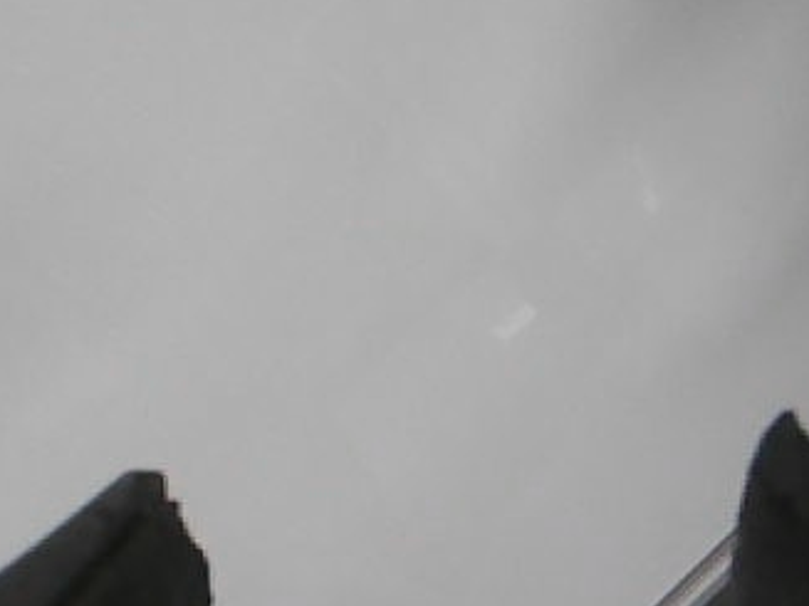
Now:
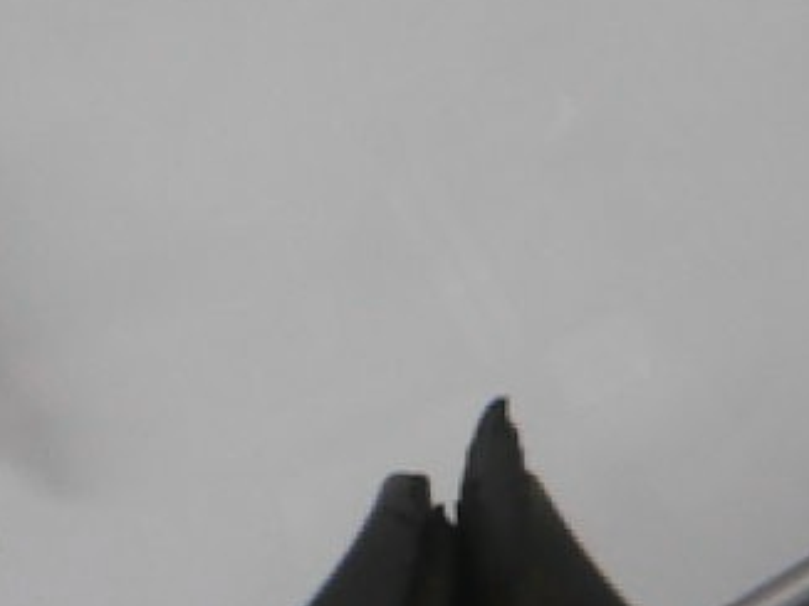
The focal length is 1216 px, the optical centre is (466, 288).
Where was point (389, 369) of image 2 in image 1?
[419, 350]
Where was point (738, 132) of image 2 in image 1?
[712, 18]
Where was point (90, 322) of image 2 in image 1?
[115, 392]
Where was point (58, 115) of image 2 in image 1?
[23, 205]
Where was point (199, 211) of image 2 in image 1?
[190, 256]
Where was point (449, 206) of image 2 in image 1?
[437, 178]
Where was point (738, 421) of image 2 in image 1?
[773, 299]
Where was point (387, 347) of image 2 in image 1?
[411, 330]
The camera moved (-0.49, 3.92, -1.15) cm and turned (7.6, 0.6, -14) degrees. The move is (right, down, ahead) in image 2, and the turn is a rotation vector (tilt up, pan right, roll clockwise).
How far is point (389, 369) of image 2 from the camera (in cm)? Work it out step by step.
Same point in image 1: (419, 350)
Lens distortion: small
With the camera's turn undone = (419, 350) rotated by (-7.6, -0.6, 14) degrees = (372, 497)
Shift in y = 497 − 369 = 128 px
Pixels from centre = 497 − 288 = 209 px
Depth = (focal length × move down − pixels from centre × move ahead) / shift = (1216 × 3.92 − 209 × (-1.15)) / 128 = (4766.72 − (-240.35)) / 128 = 5007.07 / 128 = 39.1 cm
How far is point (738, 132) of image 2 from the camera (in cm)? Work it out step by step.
Same point in image 1: (712, 18)
Lens distortion: small
With the camera's turn undone = (712, 18) rotated by (-7.6, -0.6, 14) degrees = (732, 246)
Shift in y = 246 − 132 = 114 px
Pixels from centre = 246 − 288 = -42 px
Depth = (focal length × move down − pixels from centre × move ahead) / shift = (1216 × 3.92 − (-42) × (-1.15)) / 114 = (4766.72 − 48.3) / 114 = 4718.42 / 114 = 41.4 cm
